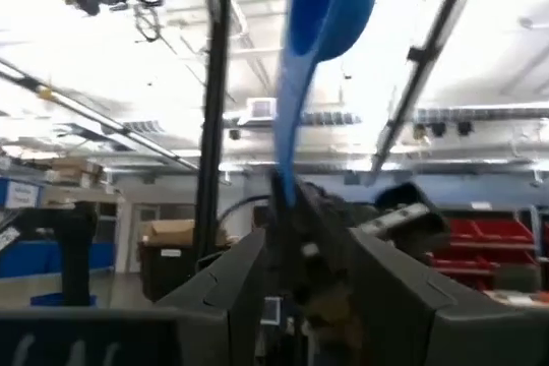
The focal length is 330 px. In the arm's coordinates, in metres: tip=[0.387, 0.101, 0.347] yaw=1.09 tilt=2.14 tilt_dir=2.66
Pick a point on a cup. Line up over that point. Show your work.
Cup: at (327, 25)
Where the gripper would land: (304, 240)
Gap right in the image: about 0.009 m
Gap up in the image: about -0.004 m
Image right, in the arm's axes = (cos(yaw), sin(yaw)) = (cos(1.09), sin(1.09)) = (0.462, 0.887)
Image up, in the arm's axes = (-sin(yaw), cos(yaw)) = (-0.887, 0.462)
Move = gap right * image right + gap up * image up = 0.009 * (0.462, 0.887) + (-0.004) * (-0.887, 0.462) = (0.008, 0.006) m
Target = tip + move = (0.387, 0.101) + (0.008, 0.006) = (0.395, 0.107) m
Length of the move = sqrt(0.008^2 + 0.006^2) = 0.010 m
Lined up before the move (within 0.02 m)? 0.010 < 0.02, so yes
